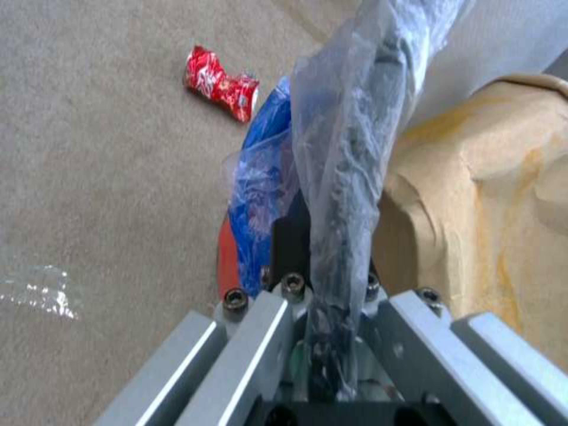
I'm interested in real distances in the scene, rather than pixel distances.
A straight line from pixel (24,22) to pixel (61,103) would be 103 millimeters long.
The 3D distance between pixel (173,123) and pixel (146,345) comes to 256 millimeters.
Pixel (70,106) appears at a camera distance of 389 millimeters.
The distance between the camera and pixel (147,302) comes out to 363 millimeters.
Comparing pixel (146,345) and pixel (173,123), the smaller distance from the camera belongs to pixel (146,345).
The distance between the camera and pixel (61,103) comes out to 384 millimeters.
